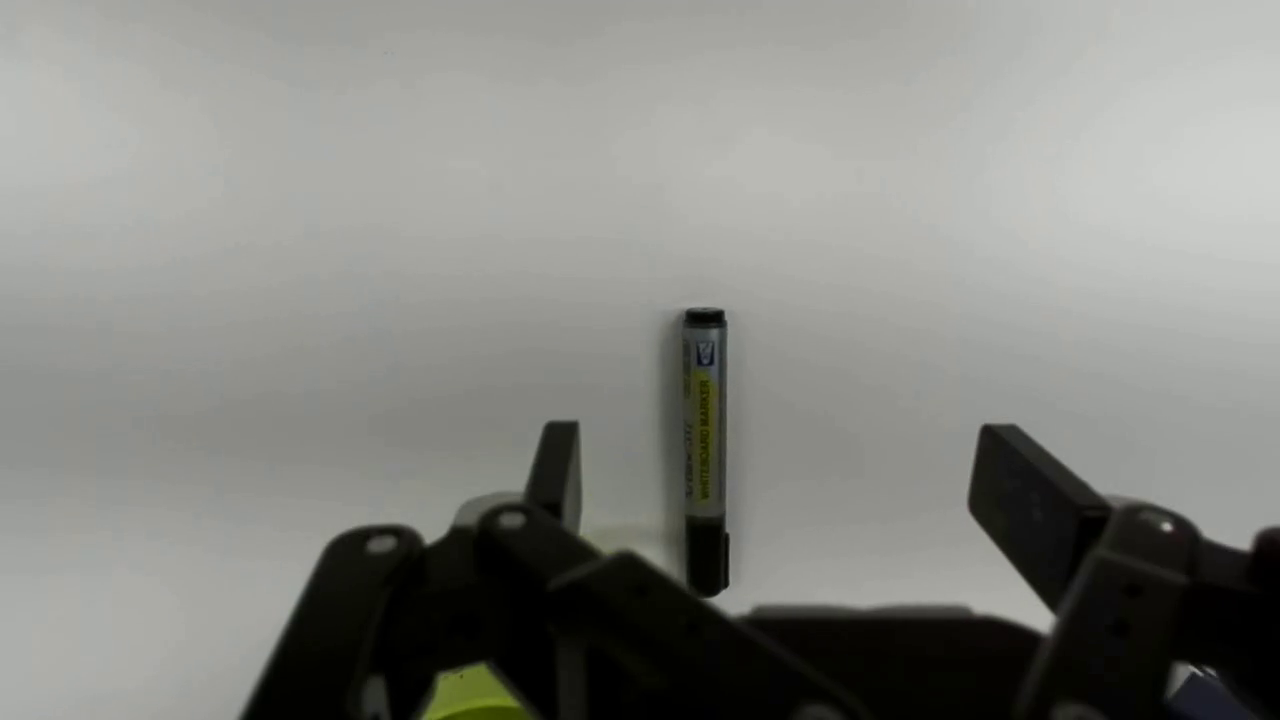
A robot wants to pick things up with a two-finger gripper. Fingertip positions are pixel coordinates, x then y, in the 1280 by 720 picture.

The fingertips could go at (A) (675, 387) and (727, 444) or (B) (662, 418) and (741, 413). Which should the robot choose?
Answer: B

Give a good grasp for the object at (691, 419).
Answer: [[660, 455], [746, 450]]

